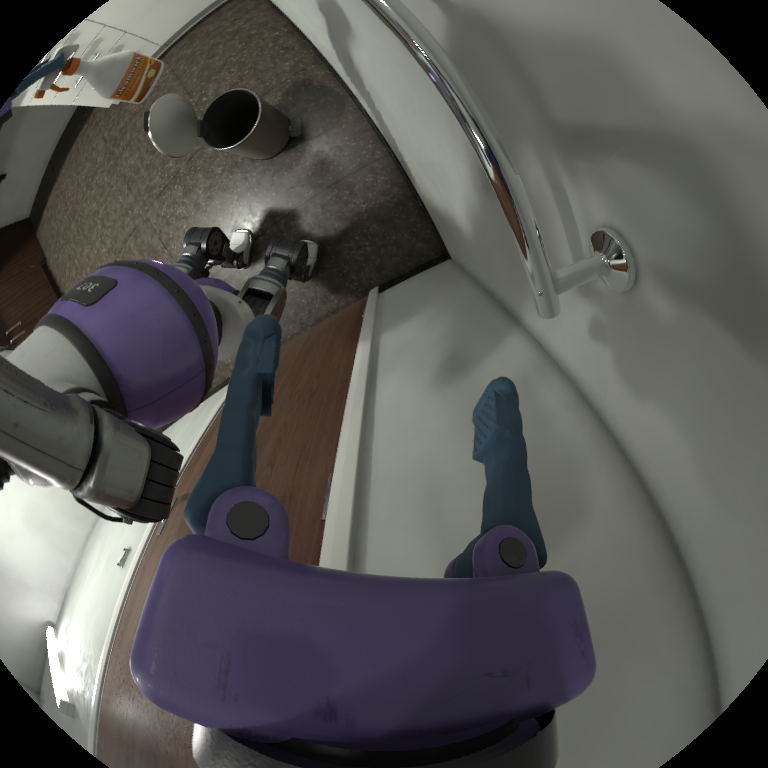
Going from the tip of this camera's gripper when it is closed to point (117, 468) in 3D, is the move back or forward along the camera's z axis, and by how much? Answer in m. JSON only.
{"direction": "forward", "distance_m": 0.022}

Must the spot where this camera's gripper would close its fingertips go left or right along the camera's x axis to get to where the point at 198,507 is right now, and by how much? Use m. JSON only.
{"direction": "left", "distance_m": 0.042}

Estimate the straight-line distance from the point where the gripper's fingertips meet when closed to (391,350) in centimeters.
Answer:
57.9

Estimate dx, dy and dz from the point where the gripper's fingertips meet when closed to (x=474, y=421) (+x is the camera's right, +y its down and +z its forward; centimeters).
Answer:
(4.6, 2.6, 0.5)

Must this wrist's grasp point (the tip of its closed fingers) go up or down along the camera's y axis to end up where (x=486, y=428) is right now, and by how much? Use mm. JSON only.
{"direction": "down", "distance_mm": 26}

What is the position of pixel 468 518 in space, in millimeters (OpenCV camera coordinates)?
(96, 153, 289)

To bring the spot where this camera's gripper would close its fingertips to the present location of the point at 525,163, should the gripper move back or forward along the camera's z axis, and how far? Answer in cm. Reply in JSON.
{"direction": "forward", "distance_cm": 4.5}

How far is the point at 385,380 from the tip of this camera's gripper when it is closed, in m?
0.478

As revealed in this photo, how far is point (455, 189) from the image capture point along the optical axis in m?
0.451

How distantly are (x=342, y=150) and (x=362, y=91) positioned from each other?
373 mm

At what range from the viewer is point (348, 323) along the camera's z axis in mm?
1090

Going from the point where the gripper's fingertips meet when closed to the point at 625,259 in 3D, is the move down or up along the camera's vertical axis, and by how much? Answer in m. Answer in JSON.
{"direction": "up", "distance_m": 0.073}

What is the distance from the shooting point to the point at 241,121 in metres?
0.723

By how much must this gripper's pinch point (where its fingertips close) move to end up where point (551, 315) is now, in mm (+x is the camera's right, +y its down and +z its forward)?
(111, -39, 28)

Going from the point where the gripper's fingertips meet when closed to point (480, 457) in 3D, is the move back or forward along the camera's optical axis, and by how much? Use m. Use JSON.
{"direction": "back", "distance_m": 0.021}

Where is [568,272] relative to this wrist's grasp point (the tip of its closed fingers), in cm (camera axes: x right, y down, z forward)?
(12.0, -6.6, 1.3)

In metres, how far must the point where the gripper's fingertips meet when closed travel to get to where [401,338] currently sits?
0.610

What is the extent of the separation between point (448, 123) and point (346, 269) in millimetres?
1002

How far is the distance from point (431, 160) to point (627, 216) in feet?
1.722

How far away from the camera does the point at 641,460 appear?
19.3 cm
